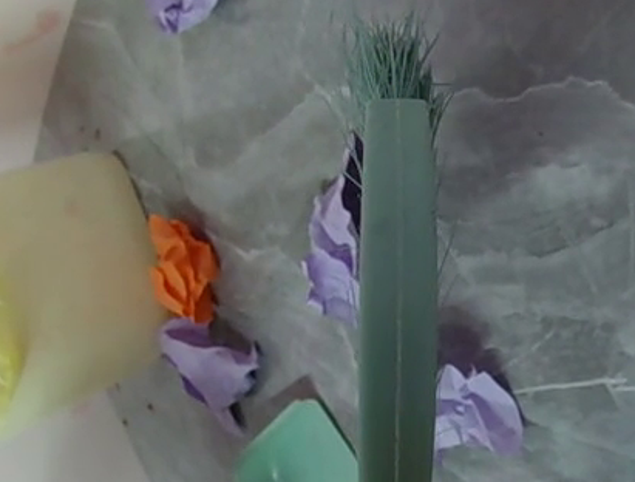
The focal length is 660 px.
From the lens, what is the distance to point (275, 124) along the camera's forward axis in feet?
1.087

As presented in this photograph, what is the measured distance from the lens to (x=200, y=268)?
418mm

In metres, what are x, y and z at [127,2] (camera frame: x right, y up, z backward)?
(-0.142, 0.176, -0.439)

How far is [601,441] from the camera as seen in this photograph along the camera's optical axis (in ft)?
0.726

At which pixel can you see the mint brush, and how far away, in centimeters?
(396,298), 7.6 centimeters

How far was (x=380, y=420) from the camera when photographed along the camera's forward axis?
0.075 metres

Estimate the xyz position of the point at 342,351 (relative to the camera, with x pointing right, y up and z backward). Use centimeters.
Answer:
(1.3, -5.8, -34.2)

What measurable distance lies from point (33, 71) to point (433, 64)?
1.626 feet

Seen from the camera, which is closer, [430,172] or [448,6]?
[430,172]

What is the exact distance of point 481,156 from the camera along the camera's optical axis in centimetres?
23.5

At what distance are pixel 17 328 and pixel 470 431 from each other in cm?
30.7

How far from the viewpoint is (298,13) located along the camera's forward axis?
0.294m

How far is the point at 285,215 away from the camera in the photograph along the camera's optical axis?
34.8cm

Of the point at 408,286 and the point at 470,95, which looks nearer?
the point at 408,286

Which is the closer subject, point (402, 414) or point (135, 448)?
point (402, 414)

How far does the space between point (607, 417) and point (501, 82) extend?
5.04 inches

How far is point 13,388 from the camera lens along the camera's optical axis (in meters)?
0.405

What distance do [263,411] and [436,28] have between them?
0.298 metres
